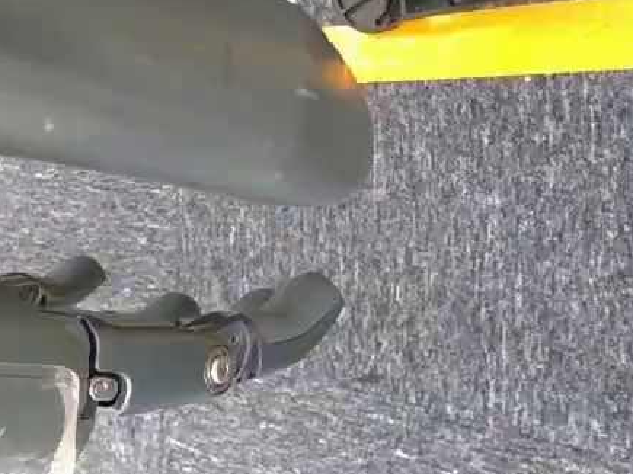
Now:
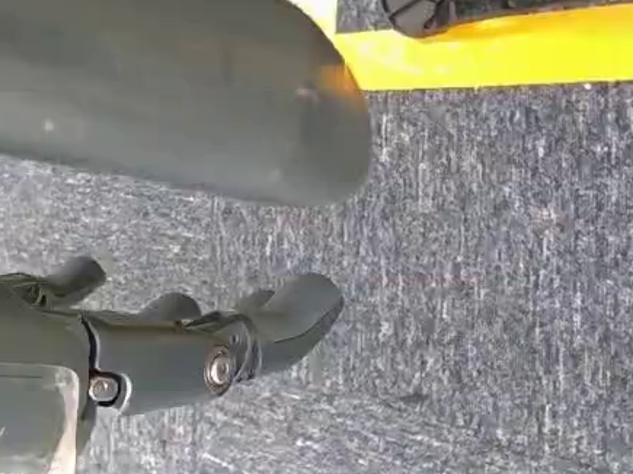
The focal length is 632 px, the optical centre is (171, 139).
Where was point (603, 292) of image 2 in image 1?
[541, 273]
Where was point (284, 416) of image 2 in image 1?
[247, 400]
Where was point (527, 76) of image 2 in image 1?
[472, 69]
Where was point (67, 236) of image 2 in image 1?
[36, 230]
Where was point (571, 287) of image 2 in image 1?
[513, 268]
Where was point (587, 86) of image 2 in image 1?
[527, 79]
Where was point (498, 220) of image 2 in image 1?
[446, 206]
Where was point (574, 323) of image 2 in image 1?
[515, 303]
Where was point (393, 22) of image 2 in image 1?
[348, 18]
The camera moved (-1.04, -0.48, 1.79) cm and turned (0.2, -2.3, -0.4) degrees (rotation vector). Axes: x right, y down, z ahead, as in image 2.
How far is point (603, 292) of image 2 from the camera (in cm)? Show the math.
In image 1: (541, 273)
Lens distortion: small
With the camera's turn undone = (541, 273) rotated by (-0.2, 2.3, 0.4) degrees = (575, 281)
Shift in x = 575 - 603 = -28 px
Pixels from centre = 575 - 171 = 404 px
Depth = (focal length · move right - pixels from centre · move ahead) / shift = (632 · (-1.04) - 404 · 1.79) / (-28) = (-657.28 - 723.16) / (-28) = -1380.44 / (-28) = 49.3 cm
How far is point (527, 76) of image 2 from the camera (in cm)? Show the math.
In image 1: (472, 69)
Lens distortion: small
With the camera's turn undone = (472, 69) rotated by (-0.2, 2.3, 0.4) degrees = (504, 72)
Shift in x = 504 - 527 = -23 px
Pixels from centre = 504 - 171 = 333 px
Depth = (focal length · move right - pixels from centre · move ahead) / shift = (632 · (-1.04) - 333 · 1.79) / (-23) = (-657.28 - 596.07) / (-23) = -1253.35 / (-23) = 54.5 cm
